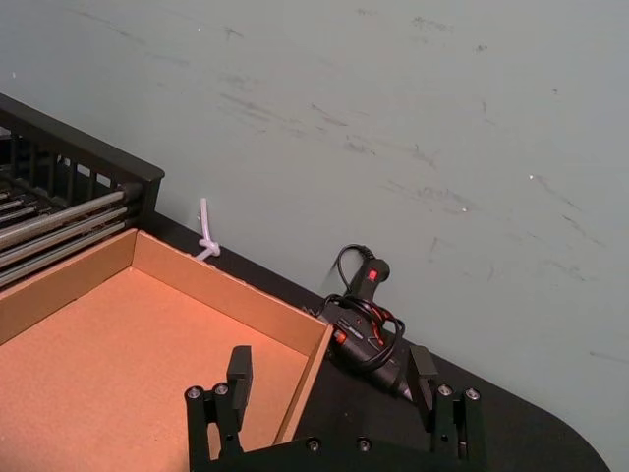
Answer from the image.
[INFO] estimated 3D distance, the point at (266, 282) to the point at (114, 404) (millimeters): 198
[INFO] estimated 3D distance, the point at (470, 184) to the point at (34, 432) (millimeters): 368
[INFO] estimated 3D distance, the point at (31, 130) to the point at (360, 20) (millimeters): 311
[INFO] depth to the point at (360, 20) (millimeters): 334
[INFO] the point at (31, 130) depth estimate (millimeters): 348
